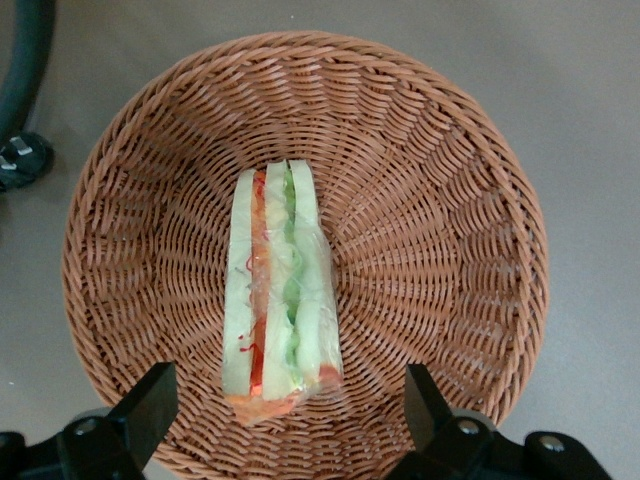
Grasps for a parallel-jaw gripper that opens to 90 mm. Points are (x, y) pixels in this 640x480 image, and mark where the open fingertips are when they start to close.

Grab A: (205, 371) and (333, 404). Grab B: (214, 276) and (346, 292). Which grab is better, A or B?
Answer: B

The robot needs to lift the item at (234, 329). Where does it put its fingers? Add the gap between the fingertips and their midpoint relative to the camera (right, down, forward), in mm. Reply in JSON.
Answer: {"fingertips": [[203, 312], [358, 289]], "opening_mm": 84, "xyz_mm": [-23, 29, 203]}

